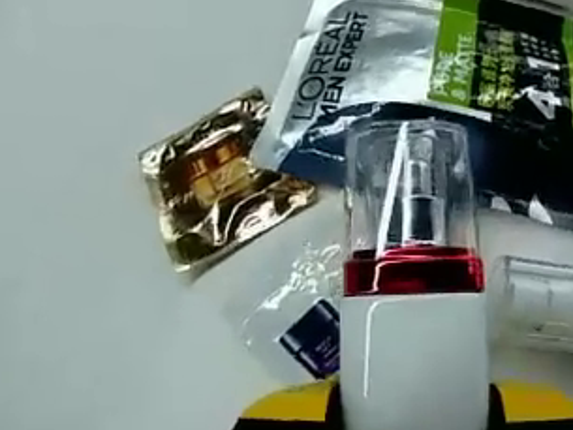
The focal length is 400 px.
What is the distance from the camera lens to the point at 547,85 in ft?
0.459

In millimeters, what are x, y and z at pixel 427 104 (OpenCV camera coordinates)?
(56, -45, 149)

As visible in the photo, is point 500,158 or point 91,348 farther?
point 91,348

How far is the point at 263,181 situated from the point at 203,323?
6.0cm

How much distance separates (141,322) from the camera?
0.155m

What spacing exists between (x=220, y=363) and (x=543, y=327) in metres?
0.114

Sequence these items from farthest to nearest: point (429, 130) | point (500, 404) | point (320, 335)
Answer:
point (320, 335) > point (429, 130) > point (500, 404)

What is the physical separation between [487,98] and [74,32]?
0.892ft

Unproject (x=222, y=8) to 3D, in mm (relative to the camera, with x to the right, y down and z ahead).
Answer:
(-43, -115, 203)

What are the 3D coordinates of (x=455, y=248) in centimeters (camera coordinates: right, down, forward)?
(4.1, 0.9, 9.2)

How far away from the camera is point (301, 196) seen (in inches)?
6.00

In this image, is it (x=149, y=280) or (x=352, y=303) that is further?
(x=149, y=280)

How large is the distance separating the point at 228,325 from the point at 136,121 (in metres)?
0.112

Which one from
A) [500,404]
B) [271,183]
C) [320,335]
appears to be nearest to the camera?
[500,404]

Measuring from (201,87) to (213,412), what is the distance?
143mm

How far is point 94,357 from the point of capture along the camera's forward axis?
15.6 cm

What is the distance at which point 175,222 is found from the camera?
0.161 metres

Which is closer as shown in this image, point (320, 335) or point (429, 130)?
point (429, 130)

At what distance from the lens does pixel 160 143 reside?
179 millimetres

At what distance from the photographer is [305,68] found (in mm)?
171

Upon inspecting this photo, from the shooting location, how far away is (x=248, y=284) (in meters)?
0.149

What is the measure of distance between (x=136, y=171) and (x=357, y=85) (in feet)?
0.357

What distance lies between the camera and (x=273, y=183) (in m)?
0.156
